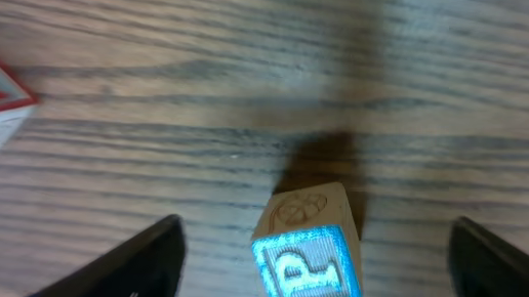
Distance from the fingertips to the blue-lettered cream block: 0.004 m.
